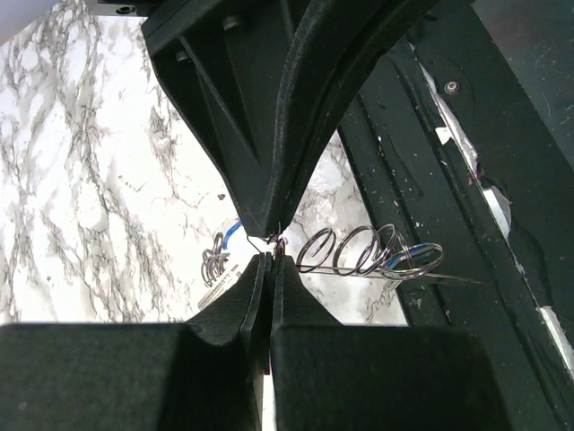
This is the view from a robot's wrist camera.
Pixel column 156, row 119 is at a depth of 440 mm.
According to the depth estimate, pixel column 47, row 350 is 33 mm from the camera.
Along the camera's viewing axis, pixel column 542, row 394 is 246 mm out.
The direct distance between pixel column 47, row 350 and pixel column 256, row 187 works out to 102 mm.
